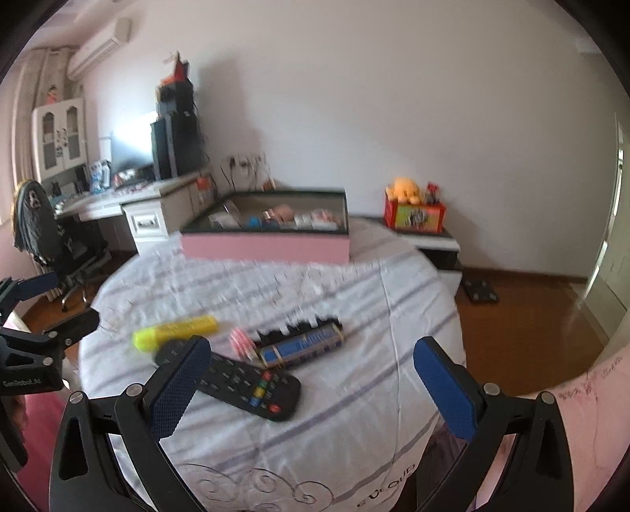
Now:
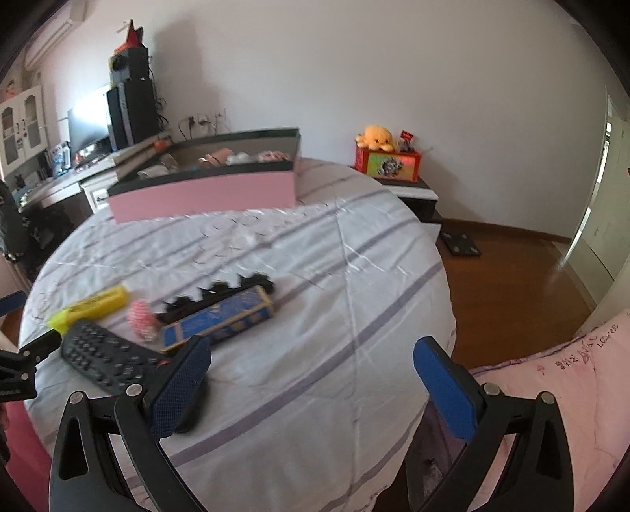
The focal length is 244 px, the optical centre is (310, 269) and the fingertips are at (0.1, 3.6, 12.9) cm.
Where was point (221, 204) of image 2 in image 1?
[287, 256]
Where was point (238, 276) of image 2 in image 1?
[316, 318]
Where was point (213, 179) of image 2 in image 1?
[281, 236]
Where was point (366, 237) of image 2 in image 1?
[403, 292]
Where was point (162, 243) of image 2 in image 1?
[240, 284]
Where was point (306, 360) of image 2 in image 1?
[367, 373]
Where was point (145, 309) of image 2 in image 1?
[243, 337]
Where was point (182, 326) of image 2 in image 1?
[278, 350]
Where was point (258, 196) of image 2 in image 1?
[318, 253]
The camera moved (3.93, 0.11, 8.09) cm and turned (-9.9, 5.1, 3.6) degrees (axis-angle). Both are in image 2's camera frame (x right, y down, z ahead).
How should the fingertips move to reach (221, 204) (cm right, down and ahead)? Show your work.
Same point in image 1: (287, 256)
Lens distortion: too large to triangulate
Estimated depth ≈ 27.4 cm
Right of the camera ≈ -10.7 cm
Down from the camera ≈ -8.0 cm
Offset = (right, down, depth) − fingertips = (-10.7, -8.0, 27.4) − (0.1, 3.6, 12.9) = (-10.8, -11.6, 14.5) cm
Would closing now pinch that exact spot? no
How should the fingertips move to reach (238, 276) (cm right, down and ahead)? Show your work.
Same point in image 1: (316, 318)
Lens distortion: small
Without the rotation = (316, 318) rotated by (9.9, -5.1, -3.6) degrees = (296, 275)
Disparity in x = 296 − 238 = 58 px
Pixels from centre = 296 − 310 = -14 px
Depth = (focal length × move right − pixels from centre × move ahead) ÷ disparity = (244 × 3.93 − (-14) × 8.09) ÷ 58 = (958.92 − (-113.26)) ÷ 58 = 1072.18 ÷ 58 = 18.5 cm
Right of the camera ≈ -5.6 cm
Down from the camera ≈ 0.5 cm
Offset = (right, down, depth) − fingertips = (-5.6, 0.5, 18.5) − (0.1, 3.6, 12.9) = (-5.7, -3.1, 5.6) cm
Would closing now pinch that exact spot? no
